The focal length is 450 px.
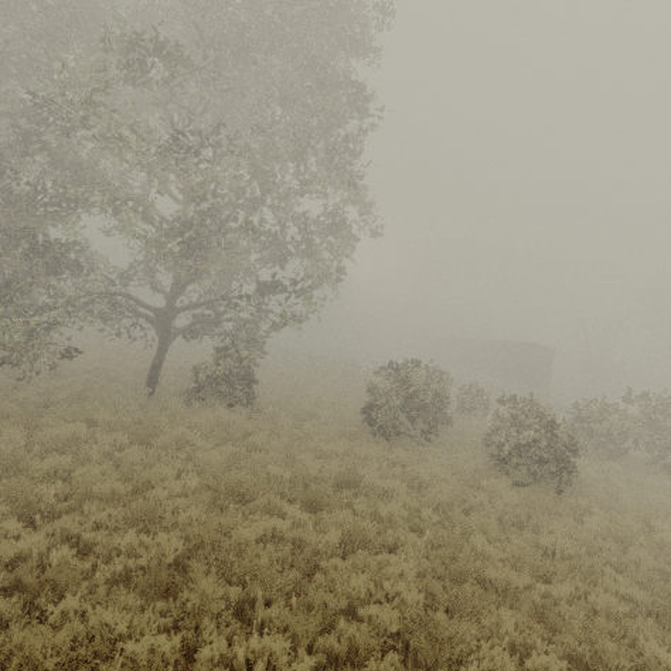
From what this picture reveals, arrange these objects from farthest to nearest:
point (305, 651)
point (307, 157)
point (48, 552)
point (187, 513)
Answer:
1. point (307, 157)
2. point (187, 513)
3. point (48, 552)
4. point (305, 651)

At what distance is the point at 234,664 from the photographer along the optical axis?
5.11 meters

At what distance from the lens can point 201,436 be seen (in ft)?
43.0

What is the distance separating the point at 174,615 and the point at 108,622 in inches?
26.4

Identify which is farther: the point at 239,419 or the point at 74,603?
the point at 239,419

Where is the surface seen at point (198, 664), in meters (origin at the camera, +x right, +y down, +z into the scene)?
(-1.31, 3.23, 4.73)

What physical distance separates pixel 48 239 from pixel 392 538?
12.6m

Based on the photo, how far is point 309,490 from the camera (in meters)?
10.4

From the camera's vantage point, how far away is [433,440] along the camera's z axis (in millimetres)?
16897

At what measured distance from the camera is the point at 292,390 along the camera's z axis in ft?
77.1

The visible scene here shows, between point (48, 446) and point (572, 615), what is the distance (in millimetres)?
10792

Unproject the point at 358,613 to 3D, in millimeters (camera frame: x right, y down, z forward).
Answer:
(330, 3534, 5921)

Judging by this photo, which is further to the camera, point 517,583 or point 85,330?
point 85,330

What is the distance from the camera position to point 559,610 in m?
6.95

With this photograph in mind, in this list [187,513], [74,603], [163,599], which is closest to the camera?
[74,603]

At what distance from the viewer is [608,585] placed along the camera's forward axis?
7733 mm

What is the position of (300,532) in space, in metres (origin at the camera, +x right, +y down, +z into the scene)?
(-0.54, 3.30, 7.82)

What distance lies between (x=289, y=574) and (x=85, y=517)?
360 cm

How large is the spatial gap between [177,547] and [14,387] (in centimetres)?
1096

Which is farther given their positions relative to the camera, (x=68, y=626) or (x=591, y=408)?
(x=591, y=408)

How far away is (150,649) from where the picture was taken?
521 cm

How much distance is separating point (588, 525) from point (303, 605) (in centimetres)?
723

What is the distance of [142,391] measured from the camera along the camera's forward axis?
17.5 m
